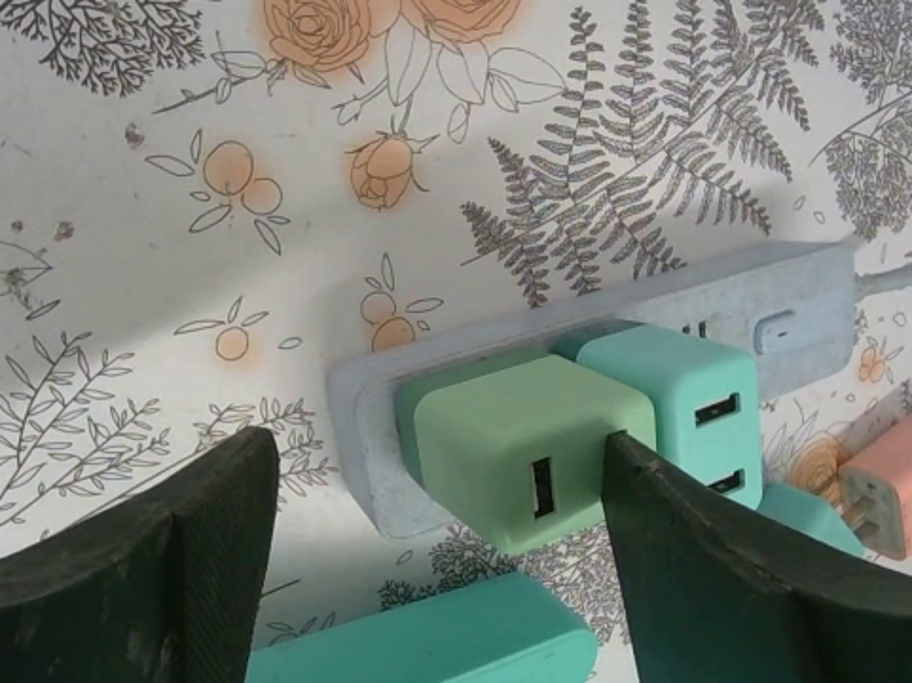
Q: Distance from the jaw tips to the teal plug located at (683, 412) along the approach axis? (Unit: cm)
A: 0.8
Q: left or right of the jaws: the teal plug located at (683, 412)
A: right
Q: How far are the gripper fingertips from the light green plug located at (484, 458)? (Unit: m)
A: 0.016
